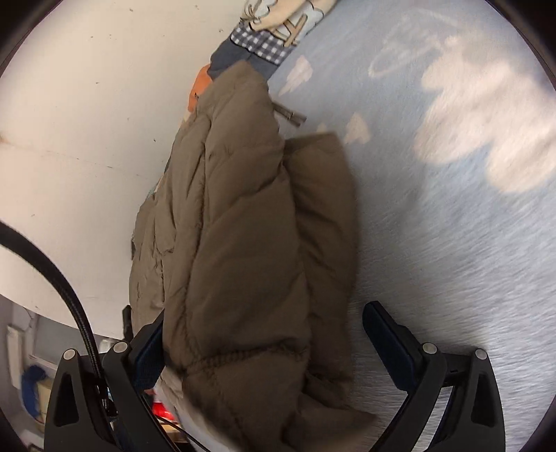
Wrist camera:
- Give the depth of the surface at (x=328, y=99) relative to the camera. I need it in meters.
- 0.191 m
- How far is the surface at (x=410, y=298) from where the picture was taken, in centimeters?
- 8.9 cm
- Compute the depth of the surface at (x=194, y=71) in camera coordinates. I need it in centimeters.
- 68.3 cm
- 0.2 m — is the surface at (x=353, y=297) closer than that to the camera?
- Yep
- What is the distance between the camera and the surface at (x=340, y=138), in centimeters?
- 16.4 cm
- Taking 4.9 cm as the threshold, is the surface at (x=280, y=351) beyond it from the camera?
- Yep
